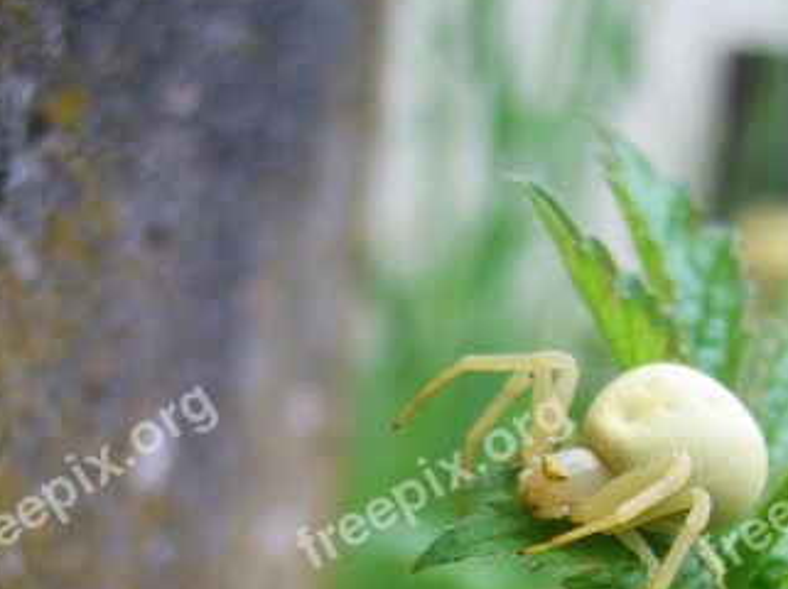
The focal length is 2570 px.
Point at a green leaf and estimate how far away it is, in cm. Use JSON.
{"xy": [605, 577], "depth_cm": 13.1}
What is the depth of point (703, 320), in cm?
14.4
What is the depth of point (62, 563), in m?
0.163
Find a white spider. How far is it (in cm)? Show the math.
Location: (627, 460)
Edges: (435, 376), (749, 509)
Size in the image = sqrt((749 - 435)^2 + (509 - 376)^2) = 341 px
Actual size ≈ 1.7 cm
Distance from the camera = focal length * actual size / size in the image = 2570 * 1.7 / 341 = 12.8 cm
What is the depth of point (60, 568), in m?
0.163
